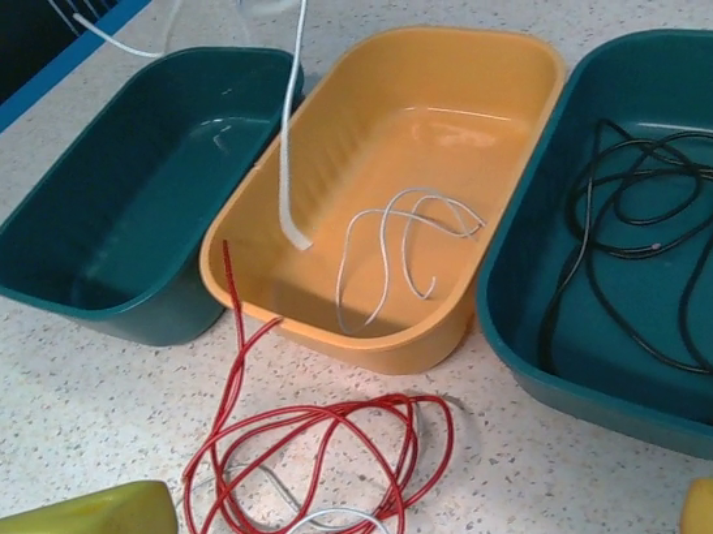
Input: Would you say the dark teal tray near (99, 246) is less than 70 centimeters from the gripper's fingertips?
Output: yes
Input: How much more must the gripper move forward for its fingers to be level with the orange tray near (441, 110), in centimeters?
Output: 36.0
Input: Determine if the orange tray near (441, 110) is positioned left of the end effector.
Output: no
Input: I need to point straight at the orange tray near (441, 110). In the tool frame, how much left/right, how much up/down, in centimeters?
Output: 1.4 to the right, then 4.2 up
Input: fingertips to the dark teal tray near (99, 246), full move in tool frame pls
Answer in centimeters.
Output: 25.5 to the left, then 5.4 down, then 31.3 forward
